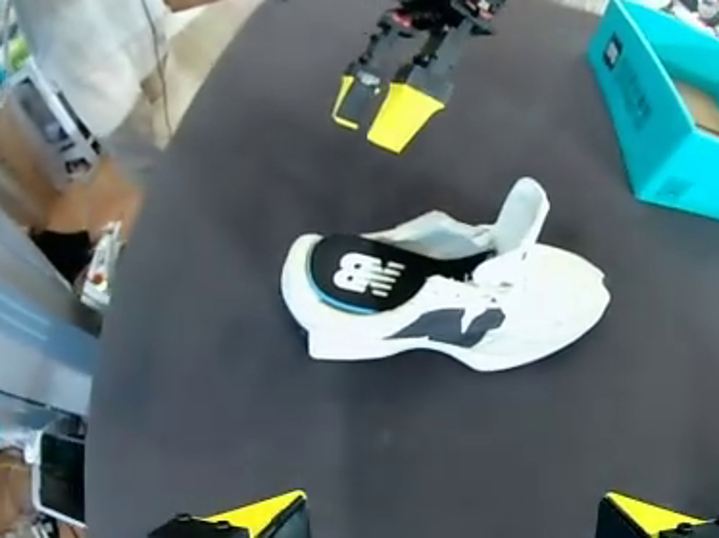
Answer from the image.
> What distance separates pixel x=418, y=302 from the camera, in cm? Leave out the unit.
27.9
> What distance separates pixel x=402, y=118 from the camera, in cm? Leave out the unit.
24.8
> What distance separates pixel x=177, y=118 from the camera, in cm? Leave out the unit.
108.5
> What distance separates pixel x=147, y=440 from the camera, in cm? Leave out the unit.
35.3
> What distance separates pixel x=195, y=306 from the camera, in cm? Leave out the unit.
41.3
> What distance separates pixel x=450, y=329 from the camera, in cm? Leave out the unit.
31.1
